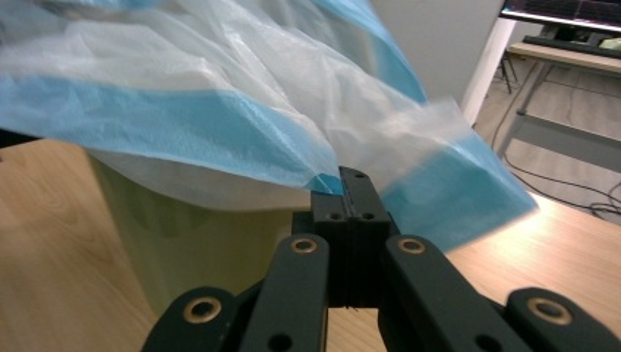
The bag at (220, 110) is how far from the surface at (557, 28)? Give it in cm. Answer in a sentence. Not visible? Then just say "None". The direct distance between the surface at (557, 28) and the bag at (220, 110) works out to 196.5 cm.
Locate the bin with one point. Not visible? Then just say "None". (182, 242)
